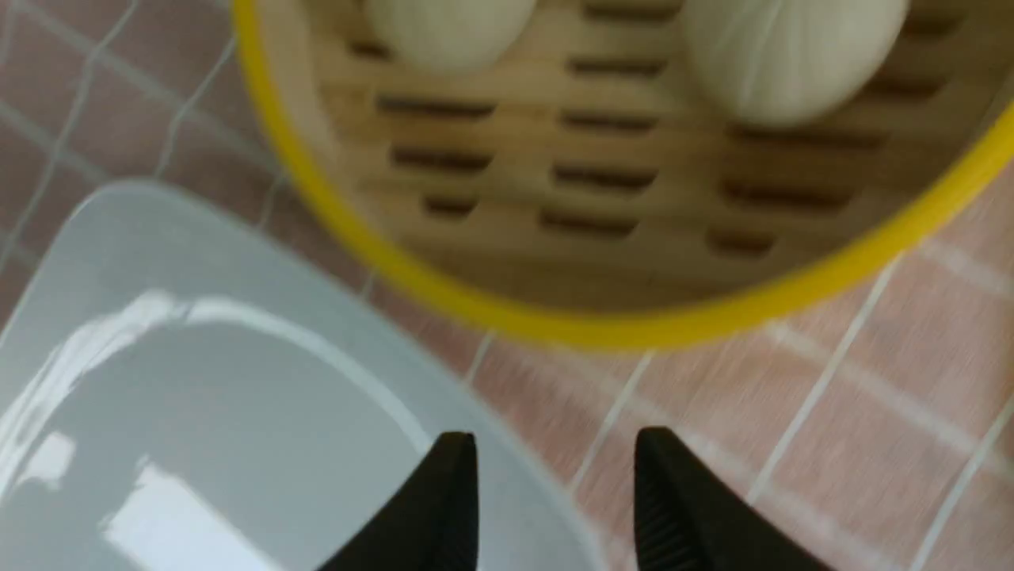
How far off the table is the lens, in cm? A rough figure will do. 25 cm
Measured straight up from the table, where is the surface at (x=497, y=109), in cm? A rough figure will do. 3 cm
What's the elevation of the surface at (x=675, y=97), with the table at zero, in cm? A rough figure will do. 3 cm
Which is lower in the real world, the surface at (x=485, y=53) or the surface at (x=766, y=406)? the surface at (x=766, y=406)
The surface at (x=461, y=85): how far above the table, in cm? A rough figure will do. 3 cm
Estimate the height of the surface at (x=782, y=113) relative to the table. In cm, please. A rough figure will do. 3 cm
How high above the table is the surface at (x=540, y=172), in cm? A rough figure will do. 3 cm
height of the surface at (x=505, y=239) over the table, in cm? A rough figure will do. 3 cm
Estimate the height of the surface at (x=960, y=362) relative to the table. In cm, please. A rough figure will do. 0 cm
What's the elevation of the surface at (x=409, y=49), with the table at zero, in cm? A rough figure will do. 3 cm
